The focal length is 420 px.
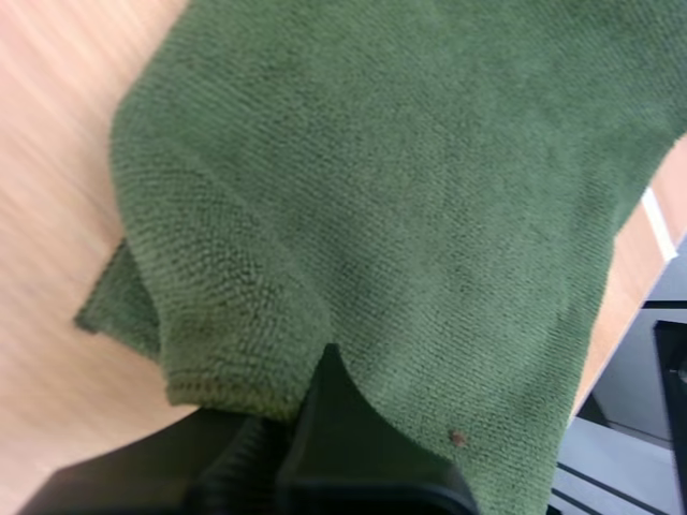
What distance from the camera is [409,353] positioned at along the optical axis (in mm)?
146

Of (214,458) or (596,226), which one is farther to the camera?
(596,226)

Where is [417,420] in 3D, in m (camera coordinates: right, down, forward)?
(0.023, 0.059, 0.148)

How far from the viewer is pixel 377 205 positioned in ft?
0.457

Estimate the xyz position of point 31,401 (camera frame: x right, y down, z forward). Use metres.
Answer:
(-0.078, 0.036, 0.101)

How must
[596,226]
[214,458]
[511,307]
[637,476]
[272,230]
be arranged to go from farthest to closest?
[637,476], [596,226], [511,307], [272,230], [214,458]

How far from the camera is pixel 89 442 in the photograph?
0.107 m

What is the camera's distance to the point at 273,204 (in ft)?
0.400

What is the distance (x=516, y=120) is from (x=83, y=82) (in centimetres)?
15.3

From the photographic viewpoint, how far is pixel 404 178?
14.5 centimetres

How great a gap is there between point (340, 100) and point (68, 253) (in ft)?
0.290

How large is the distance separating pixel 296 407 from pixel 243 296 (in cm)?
2.8

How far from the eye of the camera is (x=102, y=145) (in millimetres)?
108

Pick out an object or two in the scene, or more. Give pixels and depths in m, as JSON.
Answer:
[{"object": "towel", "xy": [428, 215], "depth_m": 0.151}]

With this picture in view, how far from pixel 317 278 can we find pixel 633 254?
0.208 metres

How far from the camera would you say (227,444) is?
6.5 cm

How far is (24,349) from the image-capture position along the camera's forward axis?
0.328ft

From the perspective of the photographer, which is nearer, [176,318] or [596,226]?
[176,318]
